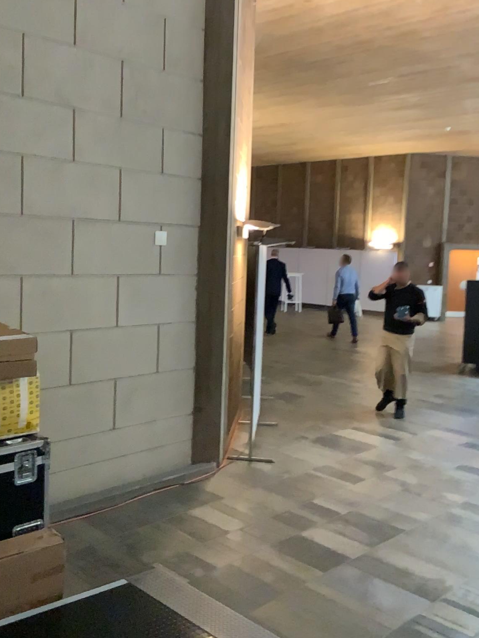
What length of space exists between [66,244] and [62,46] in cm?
133

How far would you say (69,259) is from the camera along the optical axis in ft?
15.5

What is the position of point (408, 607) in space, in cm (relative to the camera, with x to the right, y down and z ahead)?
(90, 154, 363)

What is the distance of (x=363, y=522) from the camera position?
4.68 metres

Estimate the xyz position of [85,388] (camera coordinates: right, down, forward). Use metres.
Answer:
(-1.12, 0.50, 4.91)

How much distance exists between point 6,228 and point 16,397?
1311mm

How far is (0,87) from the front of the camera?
4243mm

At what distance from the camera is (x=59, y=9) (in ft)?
14.4

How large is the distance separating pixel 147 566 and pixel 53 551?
0.64 metres

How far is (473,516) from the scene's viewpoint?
4.86 m

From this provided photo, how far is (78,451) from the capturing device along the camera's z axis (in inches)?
194

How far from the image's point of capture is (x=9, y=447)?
3.57 metres

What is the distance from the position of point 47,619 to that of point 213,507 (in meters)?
1.59

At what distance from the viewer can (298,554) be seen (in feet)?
13.8

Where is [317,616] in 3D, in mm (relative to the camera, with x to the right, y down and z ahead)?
(400, 1538, 3520)

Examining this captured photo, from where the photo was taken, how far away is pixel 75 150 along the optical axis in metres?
4.67
